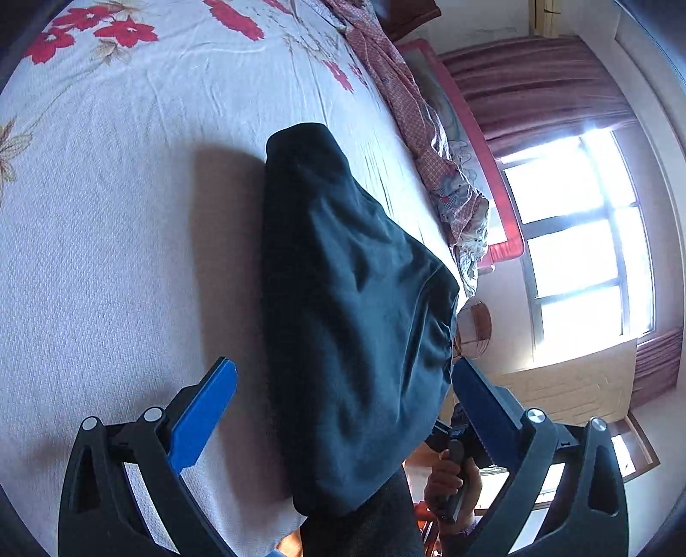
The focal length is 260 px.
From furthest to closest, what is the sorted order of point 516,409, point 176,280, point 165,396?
point 176,280
point 165,396
point 516,409

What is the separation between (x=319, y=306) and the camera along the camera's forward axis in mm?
166

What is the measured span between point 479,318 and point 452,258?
1.252m

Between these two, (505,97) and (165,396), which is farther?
(505,97)

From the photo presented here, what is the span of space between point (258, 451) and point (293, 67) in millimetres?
469

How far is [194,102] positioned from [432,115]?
38.32 inches

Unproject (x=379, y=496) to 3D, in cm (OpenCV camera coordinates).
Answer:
(4.4, 25.0, 24.2)

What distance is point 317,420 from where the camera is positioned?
0.493ft

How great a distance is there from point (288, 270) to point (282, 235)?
2.5cm

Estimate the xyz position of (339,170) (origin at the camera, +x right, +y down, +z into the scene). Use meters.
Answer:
(-0.002, -0.094, 0.195)

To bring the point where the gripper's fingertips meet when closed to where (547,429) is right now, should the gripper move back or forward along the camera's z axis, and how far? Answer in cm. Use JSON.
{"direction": "back", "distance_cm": 7.8}

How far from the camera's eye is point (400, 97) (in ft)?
2.478

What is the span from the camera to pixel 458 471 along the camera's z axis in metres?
0.294

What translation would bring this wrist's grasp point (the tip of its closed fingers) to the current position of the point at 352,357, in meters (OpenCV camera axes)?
(0.007, 0.013, 0.048)

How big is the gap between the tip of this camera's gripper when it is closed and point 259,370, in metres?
0.069

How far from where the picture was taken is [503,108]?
153.8 cm

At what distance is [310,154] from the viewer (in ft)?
0.595

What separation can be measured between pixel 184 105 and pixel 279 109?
13.2 cm

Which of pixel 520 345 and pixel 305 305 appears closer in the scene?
pixel 305 305

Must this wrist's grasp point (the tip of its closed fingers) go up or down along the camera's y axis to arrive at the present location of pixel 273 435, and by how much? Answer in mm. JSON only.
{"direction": "down", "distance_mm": 68}

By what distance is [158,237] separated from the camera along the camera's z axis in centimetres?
12.1

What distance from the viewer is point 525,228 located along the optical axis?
1.782 meters

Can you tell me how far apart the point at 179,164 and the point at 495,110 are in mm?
2477

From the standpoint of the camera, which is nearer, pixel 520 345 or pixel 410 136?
pixel 410 136

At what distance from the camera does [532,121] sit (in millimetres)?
1387

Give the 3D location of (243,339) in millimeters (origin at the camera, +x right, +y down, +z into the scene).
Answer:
(-64, 33, 161)

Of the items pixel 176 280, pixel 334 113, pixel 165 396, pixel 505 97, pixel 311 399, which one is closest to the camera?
pixel 165 396
